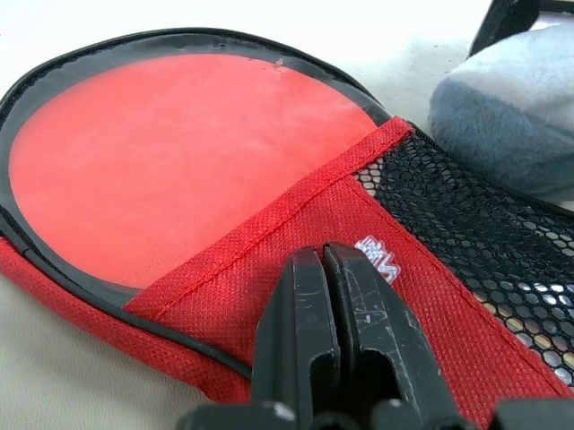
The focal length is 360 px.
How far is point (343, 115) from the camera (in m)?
0.156
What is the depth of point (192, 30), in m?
0.190
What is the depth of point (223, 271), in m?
0.099
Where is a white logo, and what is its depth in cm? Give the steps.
Position in the image: (373, 248)
Opposite edges: (364, 239), (398, 275)
Apparent span = √((398 - 364)² + (275 - 239)²) = 50 px
Physical span ≈ 1.5 cm
Distance from the camera = focal length × physical span / apparent span = 360 × 1.5 / 50 = 10.8 cm
